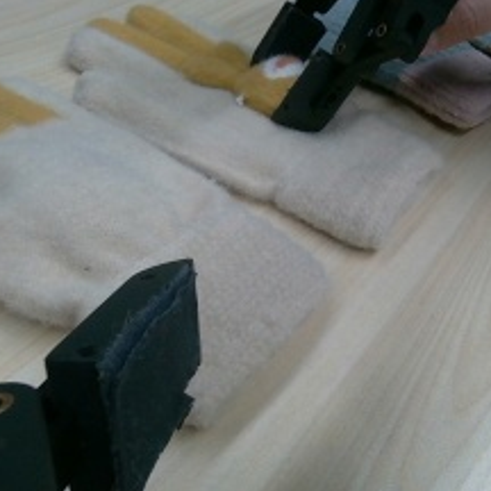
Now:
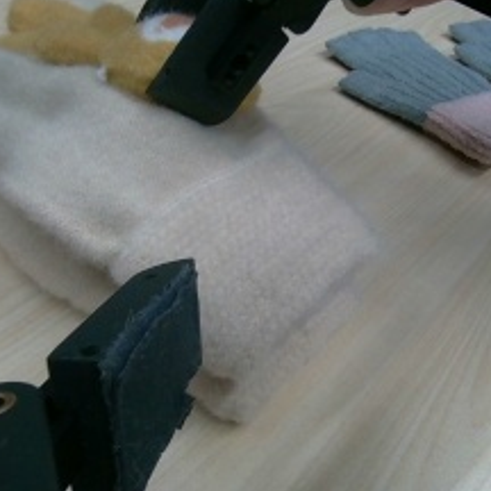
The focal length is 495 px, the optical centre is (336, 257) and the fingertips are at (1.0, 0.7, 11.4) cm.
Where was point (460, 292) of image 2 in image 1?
[439, 267]
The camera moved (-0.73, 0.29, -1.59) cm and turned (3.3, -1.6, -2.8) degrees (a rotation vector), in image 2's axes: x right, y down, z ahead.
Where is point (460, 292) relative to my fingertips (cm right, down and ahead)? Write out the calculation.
Same point in image 1: (439, 267)
Lens distortion: small
Without the rotation = (439, 267) rotated by (-3.3, 1.6, 2.8) degrees = (453, 301)
Parallax in y = 301 - 292 = 9 px, too small to triangulate
Depth ~ 22.5 cm
Right of the camera = (x - centre x) * depth / focal length = (460 - 336) * 22.5 / 495 = 5.6 cm
Down from the camera = (y - centre y) * depth / focal length = (292 - 257) * 22.5 / 495 = 1.6 cm
From the fingertips = (right, down, depth) - fingertips = (5.6, 1.6, 22.5) - (1.0, 0.7, 11.4) = (4.6, 0.9, 11.1) cm
Between the fingers? no
